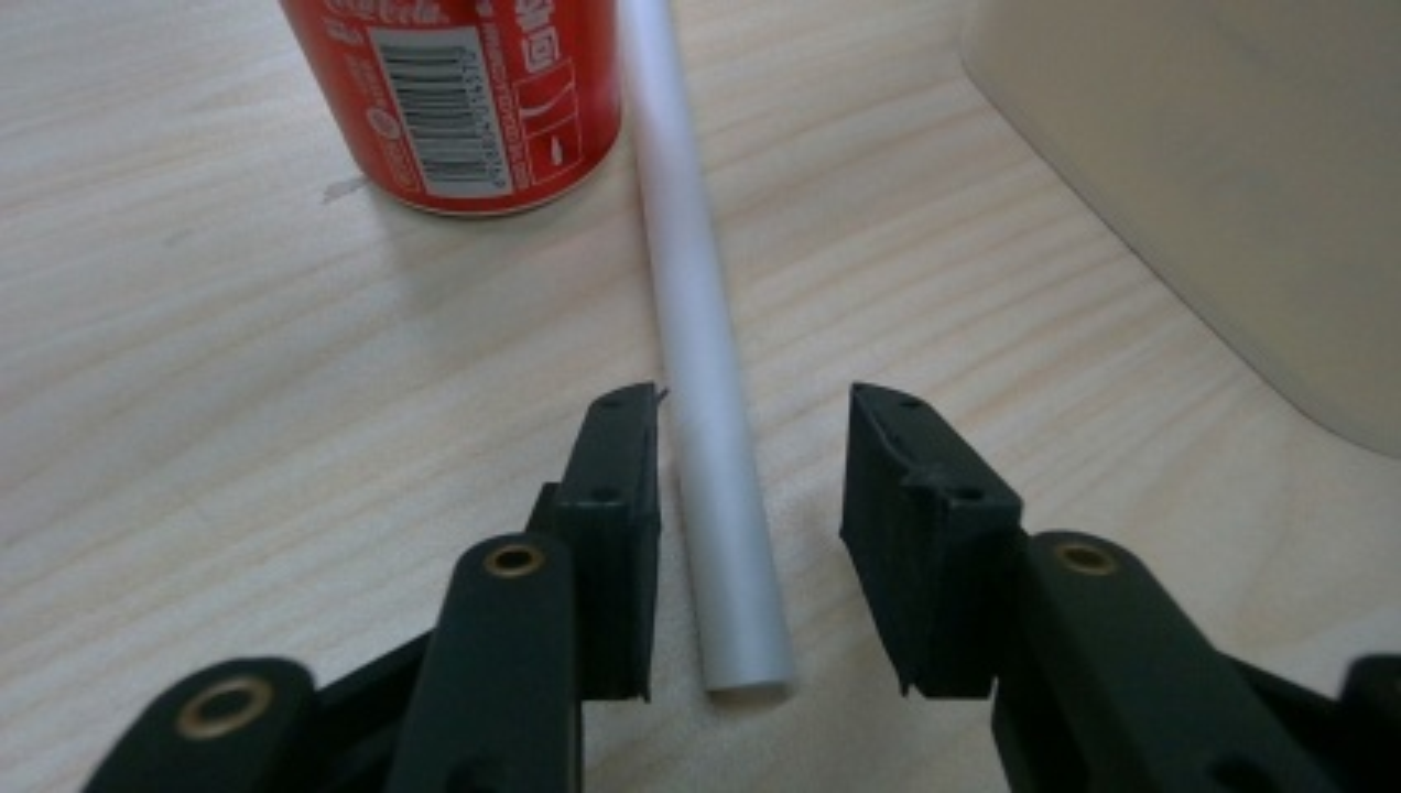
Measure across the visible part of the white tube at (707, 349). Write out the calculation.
Real size: about 1.3 cm
Edges: (661, 356), (733, 346)
Apparent size = sqrt((733 - 661)^2 + (356 - 346)^2) = 73 px
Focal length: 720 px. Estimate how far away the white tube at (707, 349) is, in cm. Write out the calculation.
Depth = focal length * real size / apparent size = 720 * 1.3 / 73 = 12.8 cm
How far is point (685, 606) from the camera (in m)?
0.108
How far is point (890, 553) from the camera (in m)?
0.082
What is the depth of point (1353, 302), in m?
0.115
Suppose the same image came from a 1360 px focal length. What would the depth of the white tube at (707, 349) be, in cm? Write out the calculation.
Depth = focal length * real size / apparent size = 1360 * 1.3 / 73 = 24.2 cm
